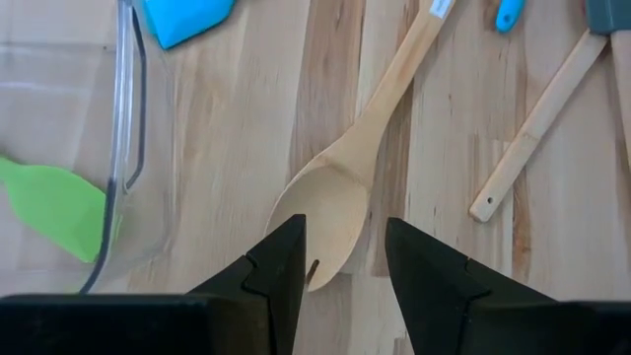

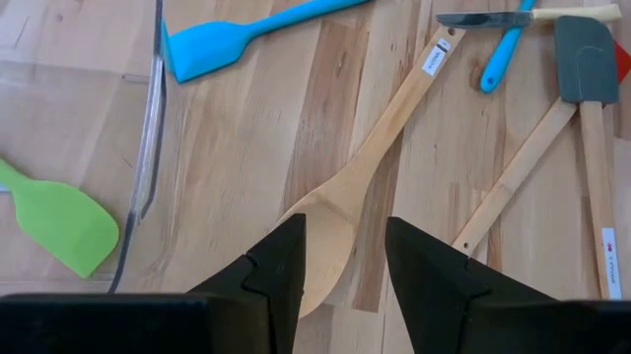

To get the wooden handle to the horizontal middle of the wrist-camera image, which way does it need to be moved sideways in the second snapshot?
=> left
